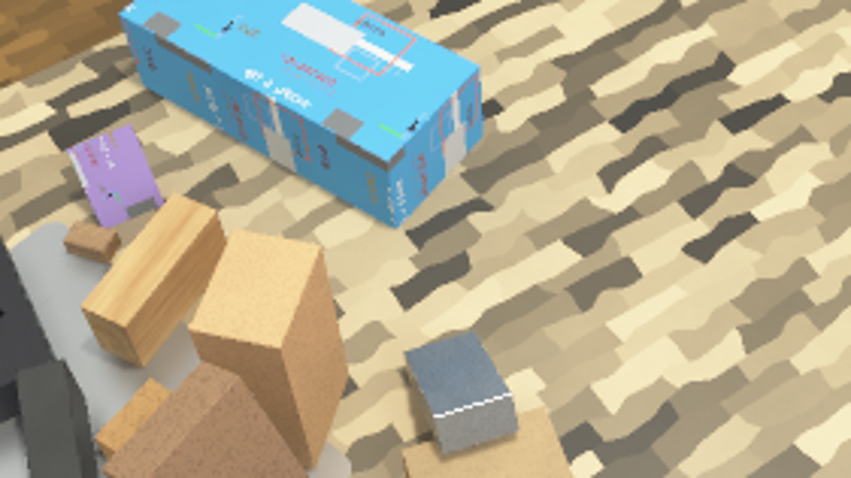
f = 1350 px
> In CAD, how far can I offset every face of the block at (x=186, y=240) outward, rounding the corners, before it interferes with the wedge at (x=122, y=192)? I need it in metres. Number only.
0.039
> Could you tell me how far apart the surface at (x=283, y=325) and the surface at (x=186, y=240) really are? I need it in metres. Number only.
0.193
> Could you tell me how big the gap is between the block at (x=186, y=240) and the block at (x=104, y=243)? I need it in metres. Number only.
0.038
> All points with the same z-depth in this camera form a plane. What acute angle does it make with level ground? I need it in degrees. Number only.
36
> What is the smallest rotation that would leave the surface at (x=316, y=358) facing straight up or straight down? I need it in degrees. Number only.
90
